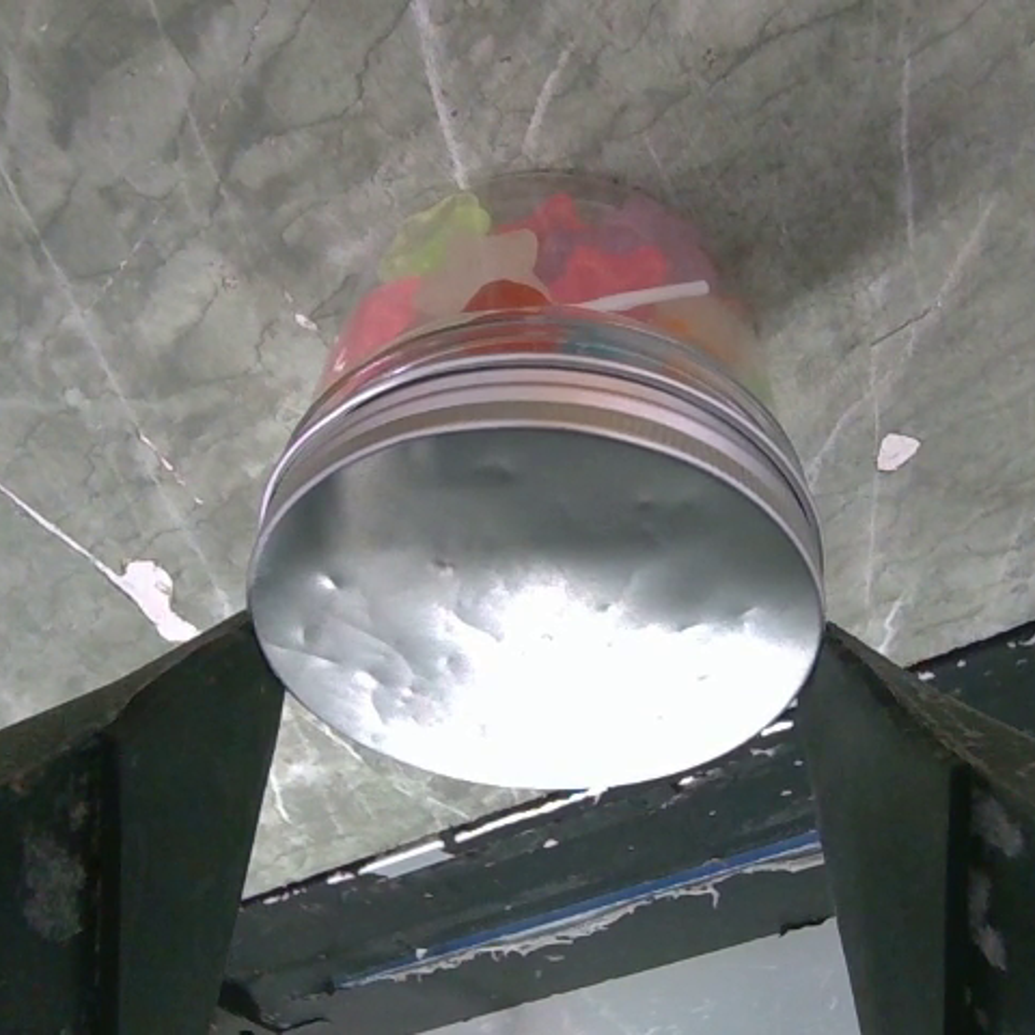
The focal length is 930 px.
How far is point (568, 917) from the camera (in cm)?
33.3
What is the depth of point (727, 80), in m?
0.151
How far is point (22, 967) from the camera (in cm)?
7.7
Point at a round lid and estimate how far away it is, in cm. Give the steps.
Location: (535, 604)
Endpoints: (251, 582), (820, 582)
Span in the image = 820 - 251 = 569 px
Real span ~ 7.7 cm
Distance from the camera = focal length * real span / span in the image = 930 * 7.7 / 569 = 12.6 cm
